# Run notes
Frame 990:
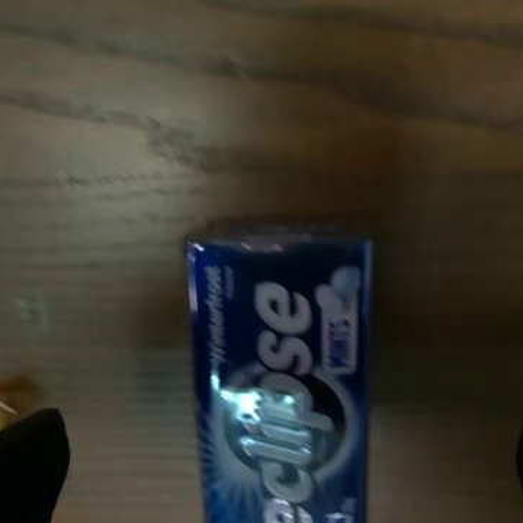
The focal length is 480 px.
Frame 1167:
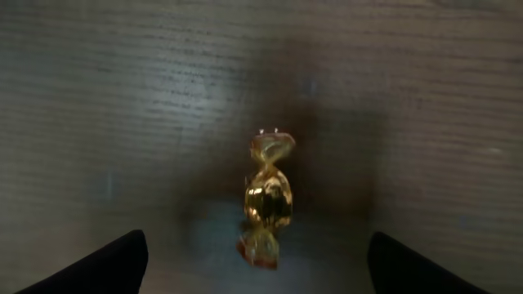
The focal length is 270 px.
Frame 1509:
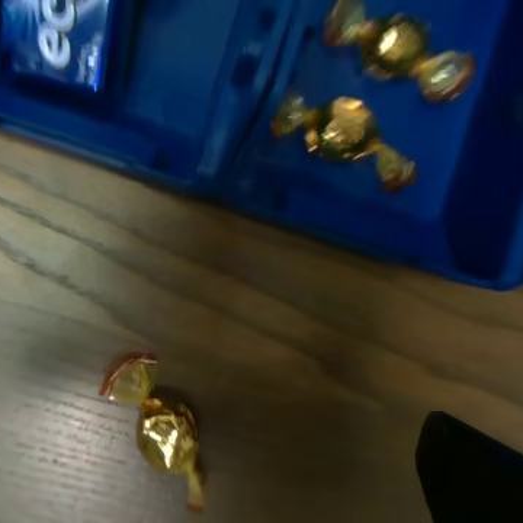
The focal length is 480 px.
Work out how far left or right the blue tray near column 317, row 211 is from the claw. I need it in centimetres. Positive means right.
+4.0
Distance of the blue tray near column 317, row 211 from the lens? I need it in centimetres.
16.6
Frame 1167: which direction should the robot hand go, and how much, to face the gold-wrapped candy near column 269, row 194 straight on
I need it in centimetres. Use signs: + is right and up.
[+0.3, +0.9]
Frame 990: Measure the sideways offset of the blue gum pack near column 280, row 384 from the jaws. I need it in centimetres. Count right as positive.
-0.3
